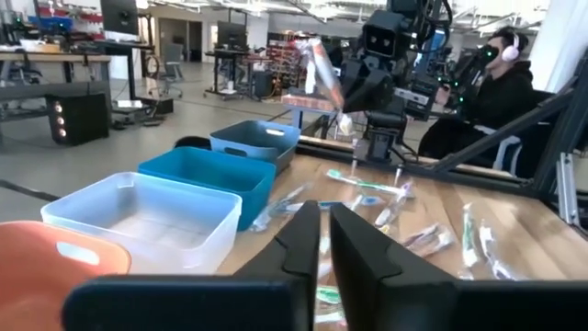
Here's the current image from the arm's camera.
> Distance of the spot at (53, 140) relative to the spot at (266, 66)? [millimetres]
~3088 mm.
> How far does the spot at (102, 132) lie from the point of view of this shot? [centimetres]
~330.5 cm.
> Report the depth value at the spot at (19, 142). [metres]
~2.957 m.
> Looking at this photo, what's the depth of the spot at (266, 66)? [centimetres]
~492.3 cm.
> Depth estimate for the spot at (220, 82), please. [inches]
~206.1 in.
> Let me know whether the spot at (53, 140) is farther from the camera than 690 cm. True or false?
False.
